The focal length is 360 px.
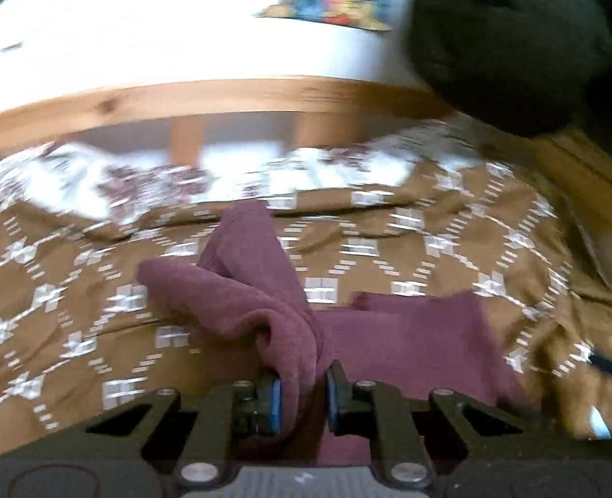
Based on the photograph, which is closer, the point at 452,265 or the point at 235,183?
the point at 452,265

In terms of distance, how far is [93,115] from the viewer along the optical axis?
1.327ft

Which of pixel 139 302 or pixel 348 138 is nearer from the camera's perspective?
pixel 139 302

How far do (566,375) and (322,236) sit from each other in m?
0.29

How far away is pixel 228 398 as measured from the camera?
88 millimetres

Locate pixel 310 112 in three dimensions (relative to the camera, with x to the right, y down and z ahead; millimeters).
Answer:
(6, -213, 529)

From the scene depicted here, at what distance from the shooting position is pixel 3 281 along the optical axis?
0.27m

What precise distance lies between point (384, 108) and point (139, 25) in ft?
1.36

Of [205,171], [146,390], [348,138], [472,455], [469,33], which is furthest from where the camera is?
[348,138]

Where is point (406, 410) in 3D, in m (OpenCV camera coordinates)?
(0.026, 0.041, 0.083)

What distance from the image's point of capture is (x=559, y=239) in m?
0.36

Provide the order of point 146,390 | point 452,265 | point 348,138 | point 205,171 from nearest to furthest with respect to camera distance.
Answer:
point 146,390 → point 452,265 → point 205,171 → point 348,138

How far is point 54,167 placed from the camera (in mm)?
377

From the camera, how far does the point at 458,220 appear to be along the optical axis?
15.75 inches

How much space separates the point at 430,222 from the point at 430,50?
201 mm

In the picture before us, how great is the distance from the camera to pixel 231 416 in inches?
3.11

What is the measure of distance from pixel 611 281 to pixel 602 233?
0.444ft

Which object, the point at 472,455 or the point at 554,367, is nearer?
the point at 472,455

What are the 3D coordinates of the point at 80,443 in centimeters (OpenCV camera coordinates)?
(-5.0, 4.1, 5.7)

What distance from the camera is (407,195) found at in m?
0.39

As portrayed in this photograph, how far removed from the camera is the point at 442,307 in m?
0.31

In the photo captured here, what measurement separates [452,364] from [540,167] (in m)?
0.34

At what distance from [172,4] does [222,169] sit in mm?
278
